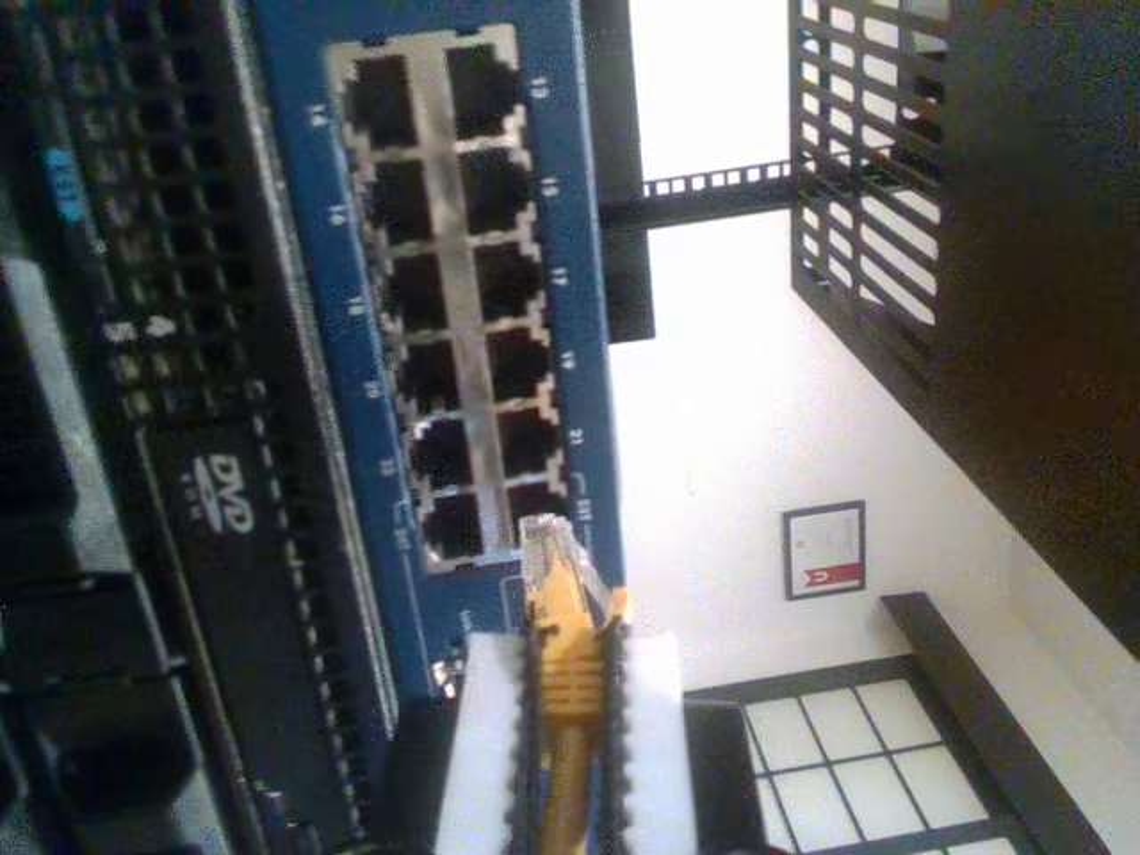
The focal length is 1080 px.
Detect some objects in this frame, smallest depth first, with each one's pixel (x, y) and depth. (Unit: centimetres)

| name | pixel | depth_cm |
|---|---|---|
| blue network switch | [435, 155] | 15.6 |
| framed certificate | [823, 545] | 467.9 |

